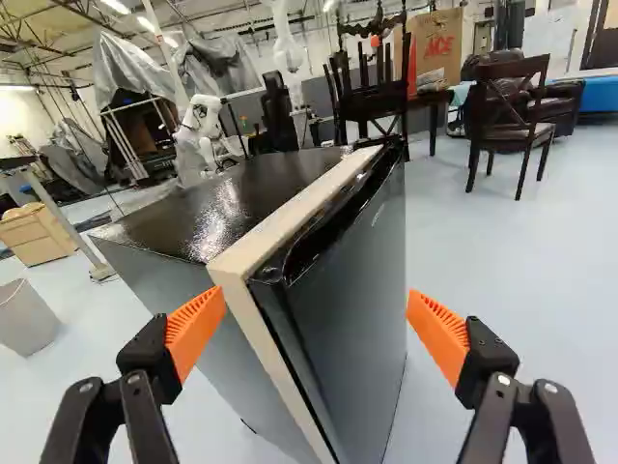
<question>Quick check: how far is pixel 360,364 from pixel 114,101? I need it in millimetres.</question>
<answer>approximately 5572mm</answer>
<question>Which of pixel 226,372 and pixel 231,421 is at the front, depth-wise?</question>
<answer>pixel 226,372</answer>
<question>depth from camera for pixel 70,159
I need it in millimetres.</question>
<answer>approximately 5560mm</answer>
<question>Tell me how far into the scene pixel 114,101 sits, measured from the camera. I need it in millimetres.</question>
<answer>approximately 3819mm</answer>
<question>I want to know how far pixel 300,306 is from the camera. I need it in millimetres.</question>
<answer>approximately 207mm</answer>
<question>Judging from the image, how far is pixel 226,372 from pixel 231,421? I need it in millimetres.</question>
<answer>approximately 584mm</answer>
